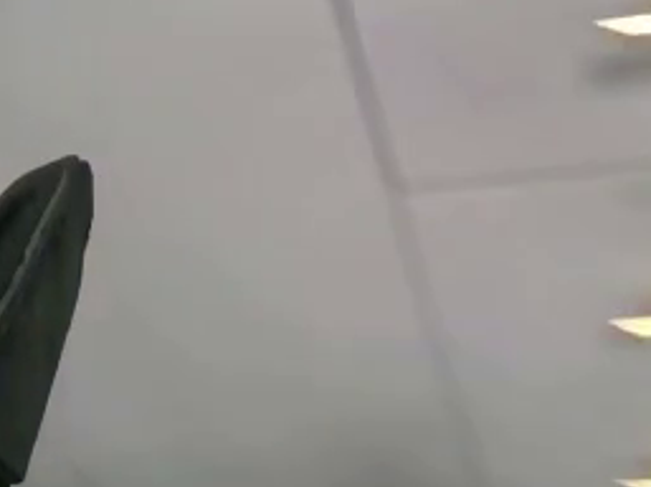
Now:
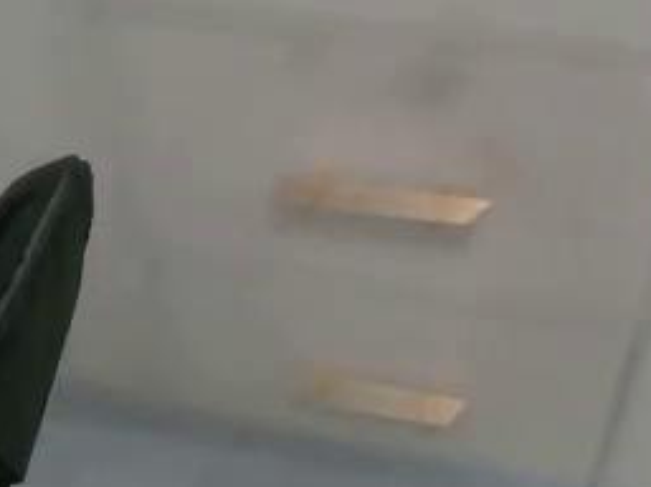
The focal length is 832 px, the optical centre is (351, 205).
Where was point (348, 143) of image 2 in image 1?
out of view
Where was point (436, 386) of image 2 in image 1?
out of view
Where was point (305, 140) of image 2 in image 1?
[646, 273]
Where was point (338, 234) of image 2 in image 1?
out of view
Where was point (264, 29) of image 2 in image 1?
[607, 183]
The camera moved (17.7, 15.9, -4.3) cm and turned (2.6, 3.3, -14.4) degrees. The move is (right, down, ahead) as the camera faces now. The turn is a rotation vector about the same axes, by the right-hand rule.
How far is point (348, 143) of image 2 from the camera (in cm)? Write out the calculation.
Match in image 1: out of view, so can't triangulate
Depth ≈ 59.0 cm
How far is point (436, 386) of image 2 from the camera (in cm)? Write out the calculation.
Match in image 1: out of view, so can't triangulate
Depth ≈ 74.5 cm
